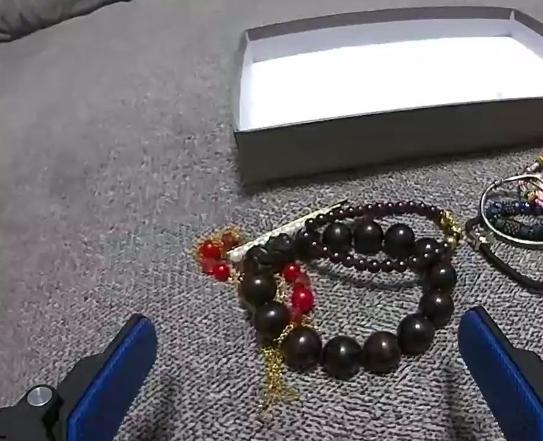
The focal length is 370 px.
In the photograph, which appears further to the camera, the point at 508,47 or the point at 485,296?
the point at 508,47

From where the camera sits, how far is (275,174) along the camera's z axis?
0.204 metres

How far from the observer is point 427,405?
11.3 centimetres

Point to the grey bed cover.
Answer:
(66,187)

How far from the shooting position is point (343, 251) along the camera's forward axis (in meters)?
0.168

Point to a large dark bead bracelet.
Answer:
[368, 290]

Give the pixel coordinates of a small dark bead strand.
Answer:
[387, 207]

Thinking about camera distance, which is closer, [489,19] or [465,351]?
[465,351]

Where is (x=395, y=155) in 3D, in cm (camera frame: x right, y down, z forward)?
(6.8, -3.6, 19.6)

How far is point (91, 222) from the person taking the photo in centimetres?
21.5

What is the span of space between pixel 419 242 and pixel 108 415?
13.7 centimetres

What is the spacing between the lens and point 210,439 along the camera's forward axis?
0.116m

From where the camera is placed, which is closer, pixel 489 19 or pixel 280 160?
pixel 280 160

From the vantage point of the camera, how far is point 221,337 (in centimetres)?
14.6

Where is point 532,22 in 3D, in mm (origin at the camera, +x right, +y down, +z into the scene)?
(257, -200, 266)

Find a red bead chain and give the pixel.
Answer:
(222, 271)

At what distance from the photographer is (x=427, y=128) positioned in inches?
7.20

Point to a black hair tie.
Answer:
(532, 268)

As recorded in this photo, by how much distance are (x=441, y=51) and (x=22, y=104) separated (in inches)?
19.53

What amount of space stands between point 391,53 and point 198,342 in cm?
29.3

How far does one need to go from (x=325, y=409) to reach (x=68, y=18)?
0.927m

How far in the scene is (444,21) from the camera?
0.998 ft
